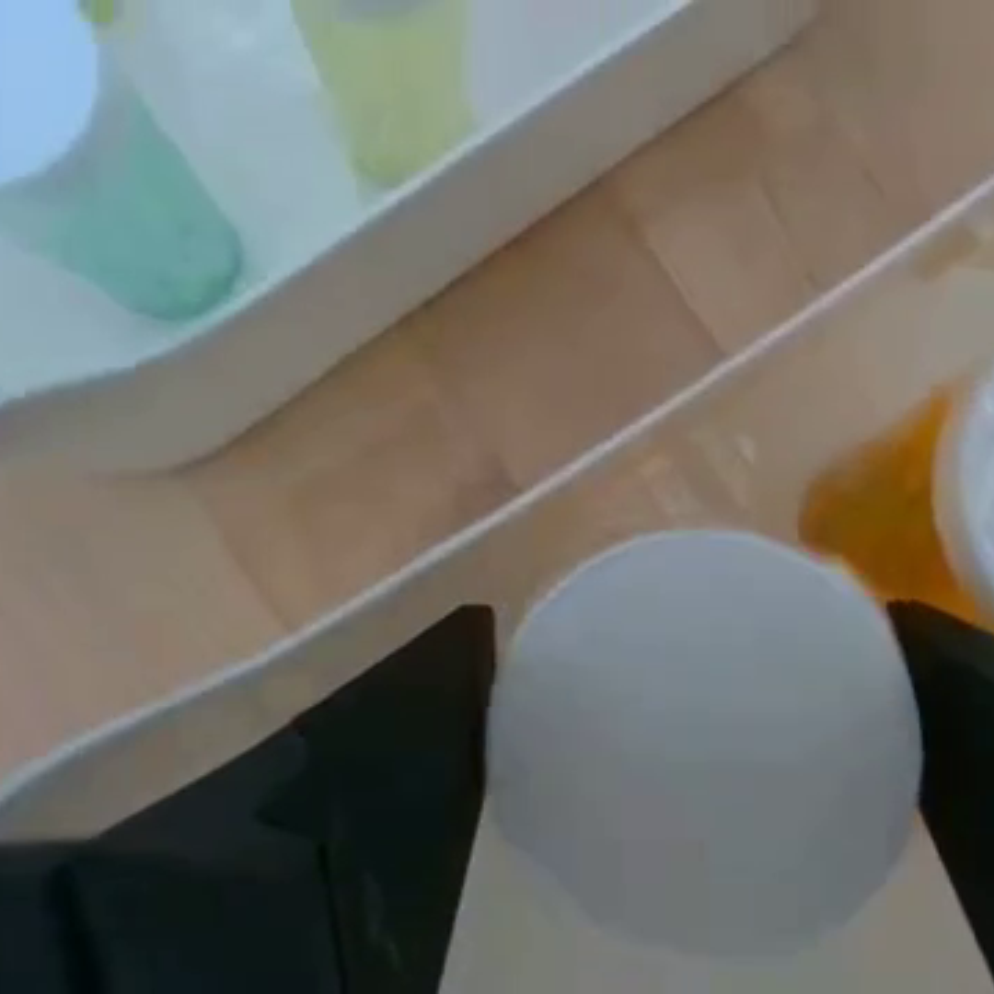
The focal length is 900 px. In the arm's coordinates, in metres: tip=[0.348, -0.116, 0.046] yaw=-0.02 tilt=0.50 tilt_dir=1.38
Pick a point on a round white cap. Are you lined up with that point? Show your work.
Round white cap: at (705, 755)
Spot straight below the gripper: (702, 643)
Gap right in the picture: about -0.004 m
Gap up in the picture: about -0.010 m
Picture right, in the arm's axes = (cos(yaw), sin(yaw)) = (cos(-0.02), sin(-0.02)) = (1.000, -0.020)
Picture up, in the arm's axes = (-sin(yaw), cos(yaw)) = (0.020, 1.000)
Move = gap right * picture right + gap up * picture up = -0.004 * (1.000, -0.020) + (-0.010) * (0.020, 1.000) = (-0.004, -0.010) m
Target = tip + move = (0.348, -0.116) + (-0.004, -0.010) = (0.344, -0.126) m
Length of the move = sqrt((-0.004)^2 + (-0.010)^2) = 0.011 m
Lined up (within 0.02 m)? 0.011 < 0.02, so yes
